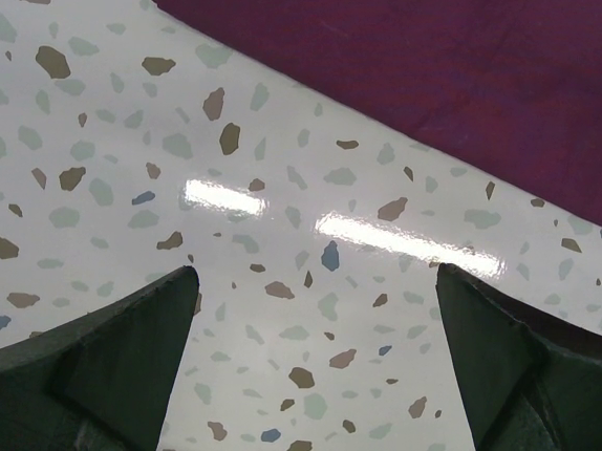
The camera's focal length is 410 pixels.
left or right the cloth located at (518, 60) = right
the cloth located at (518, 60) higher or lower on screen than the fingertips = higher
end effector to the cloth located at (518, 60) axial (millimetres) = 152
